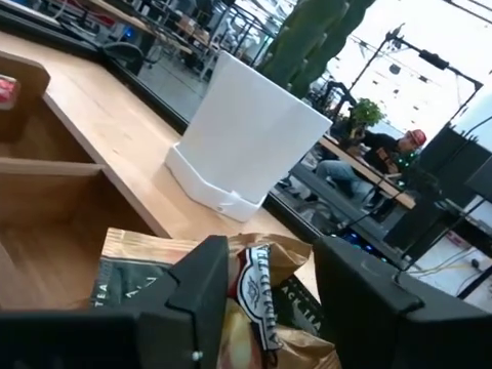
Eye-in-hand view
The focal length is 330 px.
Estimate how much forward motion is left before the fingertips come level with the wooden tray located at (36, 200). 5 centimetres
